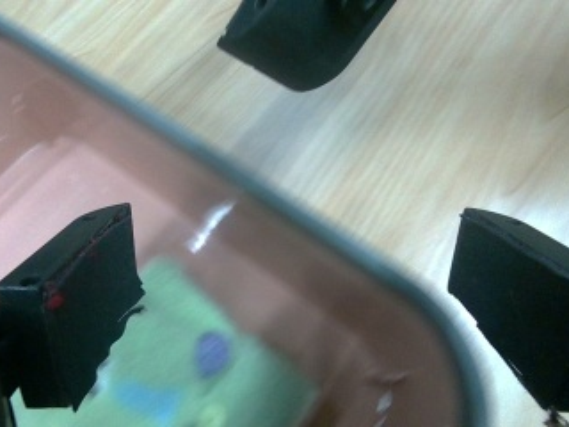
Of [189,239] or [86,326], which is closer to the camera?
[86,326]

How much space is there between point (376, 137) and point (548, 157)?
98 millimetres

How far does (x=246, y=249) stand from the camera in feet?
0.661

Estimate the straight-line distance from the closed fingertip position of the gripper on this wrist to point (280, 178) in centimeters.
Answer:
11.8

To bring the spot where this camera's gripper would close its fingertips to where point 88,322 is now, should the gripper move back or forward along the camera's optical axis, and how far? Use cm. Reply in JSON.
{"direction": "back", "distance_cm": 4.2}

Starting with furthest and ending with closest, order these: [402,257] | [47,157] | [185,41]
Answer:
[185,41] → [47,157] → [402,257]

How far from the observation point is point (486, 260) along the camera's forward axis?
88 mm

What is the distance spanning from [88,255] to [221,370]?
95 millimetres

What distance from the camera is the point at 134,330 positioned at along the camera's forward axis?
0.148 m

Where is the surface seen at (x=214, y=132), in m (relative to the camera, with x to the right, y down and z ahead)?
(-0.045, -0.051, 0.241)

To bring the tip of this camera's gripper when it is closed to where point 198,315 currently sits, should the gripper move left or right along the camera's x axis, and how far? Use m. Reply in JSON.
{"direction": "left", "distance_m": 0.037}

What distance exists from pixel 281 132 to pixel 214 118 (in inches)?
1.76

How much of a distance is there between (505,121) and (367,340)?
162 mm

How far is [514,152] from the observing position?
0.769 ft

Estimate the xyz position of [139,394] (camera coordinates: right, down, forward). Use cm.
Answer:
(-5.4, 6.7, 14.0)

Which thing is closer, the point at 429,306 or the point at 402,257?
the point at 429,306

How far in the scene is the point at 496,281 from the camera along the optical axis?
0.278 ft

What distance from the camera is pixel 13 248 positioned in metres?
0.210

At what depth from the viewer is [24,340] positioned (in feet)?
0.200

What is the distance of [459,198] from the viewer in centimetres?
22.3

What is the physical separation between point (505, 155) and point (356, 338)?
14.1 centimetres

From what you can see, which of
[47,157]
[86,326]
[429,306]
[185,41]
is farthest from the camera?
[185,41]

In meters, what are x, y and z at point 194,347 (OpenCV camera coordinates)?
(-0.035, 0.053, 0.150)

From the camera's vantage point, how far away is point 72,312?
0.219 ft

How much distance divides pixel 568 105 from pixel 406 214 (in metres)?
0.128

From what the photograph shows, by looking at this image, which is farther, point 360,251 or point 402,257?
point 402,257

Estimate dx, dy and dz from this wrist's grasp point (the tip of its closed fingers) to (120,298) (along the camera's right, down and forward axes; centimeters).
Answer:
(-3.9, 1.1, -2.9)
